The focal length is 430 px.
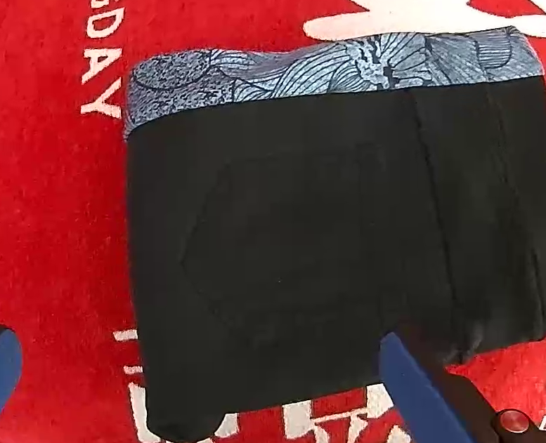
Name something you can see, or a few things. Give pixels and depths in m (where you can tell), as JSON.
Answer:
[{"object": "red sofa seat", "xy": [28, 174], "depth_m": 0.301}, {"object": "blue patterned band", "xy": [330, 69]}, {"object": "black pants", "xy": [344, 230], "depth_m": 0.228}]

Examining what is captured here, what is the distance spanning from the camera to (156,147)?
0.723 feet

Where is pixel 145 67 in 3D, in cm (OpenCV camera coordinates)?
(-7.1, -8.8, 22.8)

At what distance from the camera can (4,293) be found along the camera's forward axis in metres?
0.29

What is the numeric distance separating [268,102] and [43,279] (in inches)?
8.30

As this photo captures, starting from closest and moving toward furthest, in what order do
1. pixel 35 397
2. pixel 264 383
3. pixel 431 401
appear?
pixel 431 401
pixel 264 383
pixel 35 397

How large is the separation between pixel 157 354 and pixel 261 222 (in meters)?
0.09

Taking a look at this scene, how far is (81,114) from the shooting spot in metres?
0.30

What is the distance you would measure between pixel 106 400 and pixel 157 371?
10.5 cm

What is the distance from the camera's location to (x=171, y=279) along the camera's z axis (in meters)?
0.22

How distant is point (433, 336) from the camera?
22.5 cm

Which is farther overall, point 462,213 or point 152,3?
point 152,3

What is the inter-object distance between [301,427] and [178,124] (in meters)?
0.22

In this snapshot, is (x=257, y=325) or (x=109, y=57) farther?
(x=109, y=57)

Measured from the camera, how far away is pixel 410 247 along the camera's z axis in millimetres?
230

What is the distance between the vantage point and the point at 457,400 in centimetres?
8.3

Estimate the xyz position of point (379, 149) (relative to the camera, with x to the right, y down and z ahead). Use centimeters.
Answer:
(5.9, -3.9, 23.2)

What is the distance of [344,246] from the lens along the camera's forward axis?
0.745 feet
